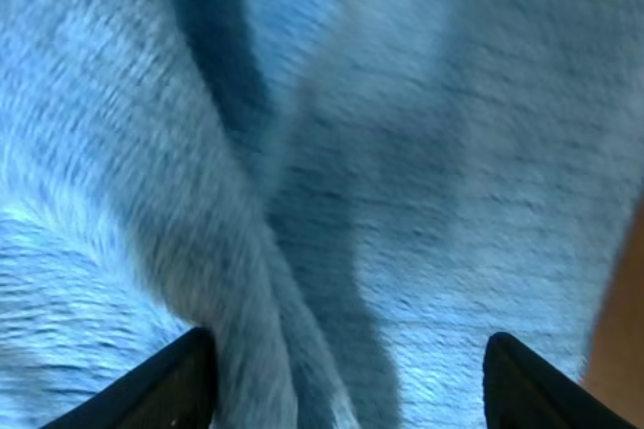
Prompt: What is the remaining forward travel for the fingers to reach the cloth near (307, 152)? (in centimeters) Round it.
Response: 5

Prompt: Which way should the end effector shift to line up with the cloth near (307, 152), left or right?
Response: left

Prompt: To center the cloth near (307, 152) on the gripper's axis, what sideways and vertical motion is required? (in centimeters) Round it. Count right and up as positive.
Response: -1, 3

